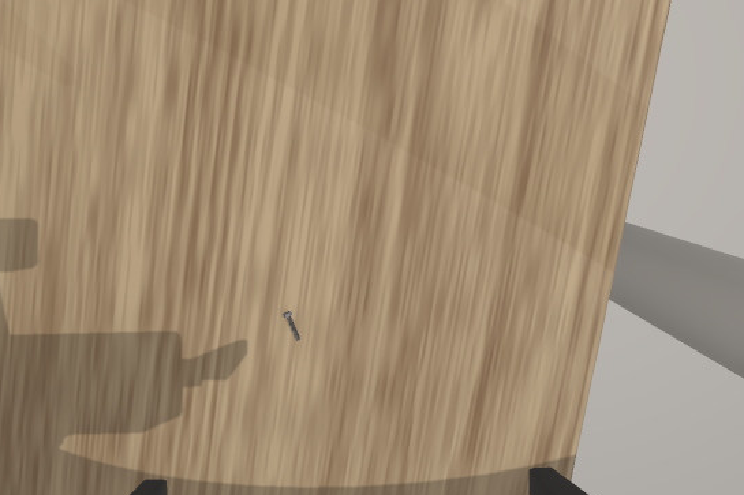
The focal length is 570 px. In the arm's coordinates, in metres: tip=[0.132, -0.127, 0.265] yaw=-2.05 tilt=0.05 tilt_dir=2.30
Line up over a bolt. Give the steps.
Bolt: pixel (291, 323)
Where the gripper would land: (325, 268)
Offset right in the image ≈ -0.023 m
Offset up in the image ≈ -0.034 m
Image right, in the arm's axes = (cos(yaw), sin(yaw)) = (cos(-2.05), sin(-2.05)) = (-0.461, -0.887)
Image up, in the arm's axes = (-sin(yaw), cos(yaw)) = (0.887, -0.461)
Move = offset right × image right + offset up × image up = -0.023 × (-0.461, -0.887) + (-0.034) × (0.887, -0.461) = (-0.020, 0.036) m
New position = tip + move = (0.132, -0.127) + (-0.020, 0.036) = (0.112, -0.091) m
Length of the move = √((-0.020)² + 0.036²) = 0.041 m
Lined up before the move (within 0.02 m)? 0.041 ≥ 0.02, so no
